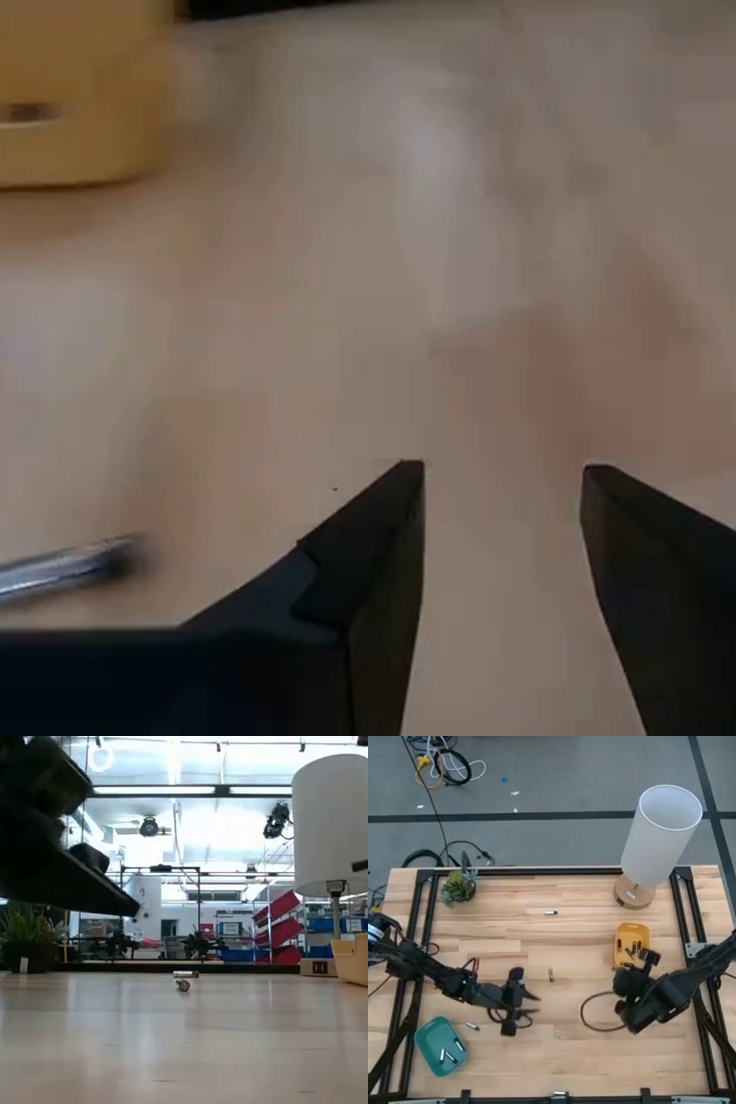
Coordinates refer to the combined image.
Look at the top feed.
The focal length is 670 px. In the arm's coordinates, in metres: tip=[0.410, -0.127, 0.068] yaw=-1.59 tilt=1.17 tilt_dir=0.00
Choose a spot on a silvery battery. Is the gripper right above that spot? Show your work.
Silvery battery: pixel (44, 573)
Where the gripper would land: (494, 662)
Error right in the image ≈ -0.117 m
Error up in the image ≈ 0.025 m
Image right, in the arm's axes = (cos(yaw), sin(yaw)) = (cos(-1.59), sin(-1.59)) = (-0.019, -1.000)
Image up, in the arm's axes = (-sin(yaw), cos(yaw)) = (1.000, -0.019)
Move = error right * image right + error up * image up = -0.117 * (-0.019, -1.000) + 0.025 * (1.000, -0.019) = (0.027, 0.117) m
Target = tip + move = (0.410, -0.127) + (0.027, 0.117) = (0.437, -0.010) m
Distance to move = sqrt(0.027^2 + 0.117^2) = 0.120 m
Lined up (within 0.02 m)? 0.120 >= 0.02, so no
